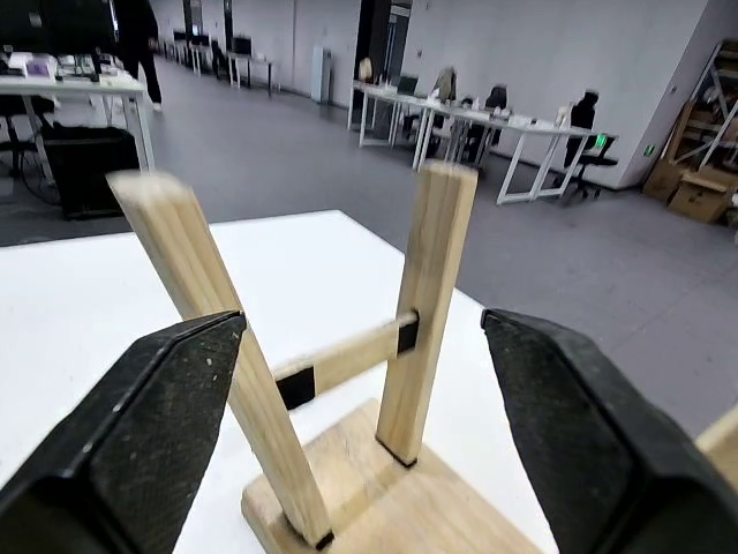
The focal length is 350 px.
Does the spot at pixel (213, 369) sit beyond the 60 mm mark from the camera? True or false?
True
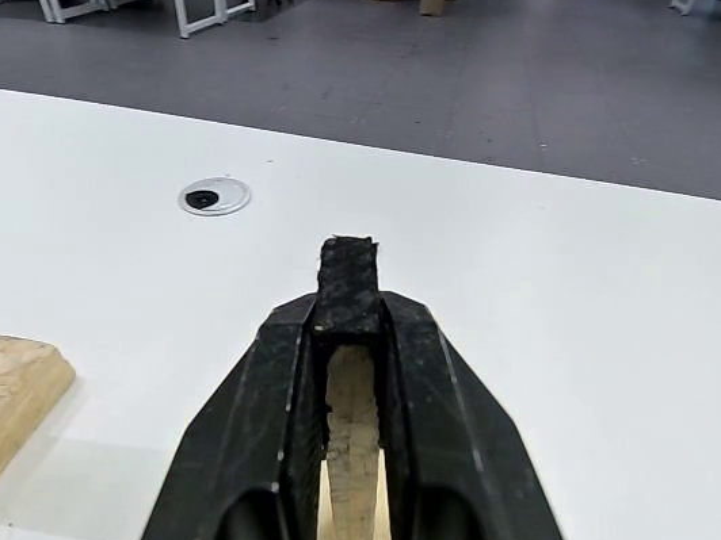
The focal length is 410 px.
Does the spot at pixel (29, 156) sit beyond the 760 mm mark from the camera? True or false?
False
